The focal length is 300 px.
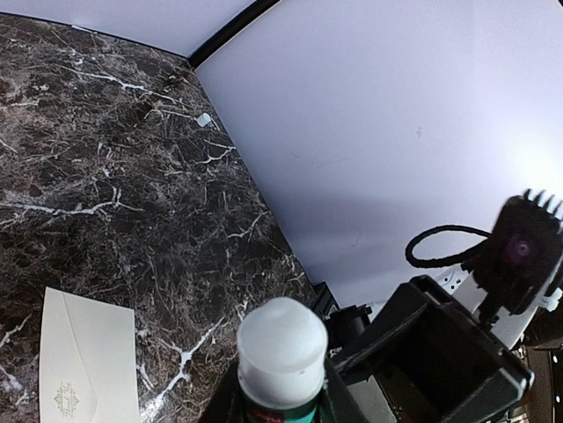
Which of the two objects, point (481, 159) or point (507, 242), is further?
point (481, 159)

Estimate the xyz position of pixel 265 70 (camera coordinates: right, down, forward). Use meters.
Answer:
(-0.023, -0.370, 0.734)

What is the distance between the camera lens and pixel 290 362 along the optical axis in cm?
6.0

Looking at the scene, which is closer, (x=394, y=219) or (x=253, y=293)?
(x=253, y=293)

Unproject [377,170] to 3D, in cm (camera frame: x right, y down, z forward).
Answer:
(24.2, -9.8, 67.2)

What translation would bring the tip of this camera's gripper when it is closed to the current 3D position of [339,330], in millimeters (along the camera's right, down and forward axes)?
(115, 157, 416)

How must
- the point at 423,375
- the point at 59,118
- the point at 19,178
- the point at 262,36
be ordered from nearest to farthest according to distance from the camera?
1. the point at 423,375
2. the point at 19,178
3. the point at 59,118
4. the point at 262,36

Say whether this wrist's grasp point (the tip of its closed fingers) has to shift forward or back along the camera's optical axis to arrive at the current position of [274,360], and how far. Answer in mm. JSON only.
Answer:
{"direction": "back", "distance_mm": 32}

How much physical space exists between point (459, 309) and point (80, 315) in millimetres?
326

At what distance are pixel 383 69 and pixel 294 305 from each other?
70.0 centimetres

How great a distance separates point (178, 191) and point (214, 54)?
0.522m

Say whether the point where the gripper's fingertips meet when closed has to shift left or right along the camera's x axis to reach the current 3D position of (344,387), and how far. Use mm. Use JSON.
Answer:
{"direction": "right", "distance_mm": 17}

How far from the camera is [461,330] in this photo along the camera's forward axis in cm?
12.5

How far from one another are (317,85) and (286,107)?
3.79 inches

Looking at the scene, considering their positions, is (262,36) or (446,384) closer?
(446,384)

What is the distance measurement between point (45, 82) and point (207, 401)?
1.538 ft

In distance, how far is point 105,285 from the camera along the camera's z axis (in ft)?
0.981

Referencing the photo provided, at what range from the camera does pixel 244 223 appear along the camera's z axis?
60.2 centimetres

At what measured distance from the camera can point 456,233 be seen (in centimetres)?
61.6

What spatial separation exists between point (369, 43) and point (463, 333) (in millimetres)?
688

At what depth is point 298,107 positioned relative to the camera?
0.719 meters

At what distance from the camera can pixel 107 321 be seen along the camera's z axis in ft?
0.916

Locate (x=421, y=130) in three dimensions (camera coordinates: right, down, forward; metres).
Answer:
(0.336, -0.185, 0.613)

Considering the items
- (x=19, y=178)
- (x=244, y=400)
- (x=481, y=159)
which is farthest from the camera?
(x=481, y=159)

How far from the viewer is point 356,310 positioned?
0.516m

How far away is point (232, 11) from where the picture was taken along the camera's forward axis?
26.68 inches

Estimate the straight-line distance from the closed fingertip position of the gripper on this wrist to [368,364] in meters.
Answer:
0.083
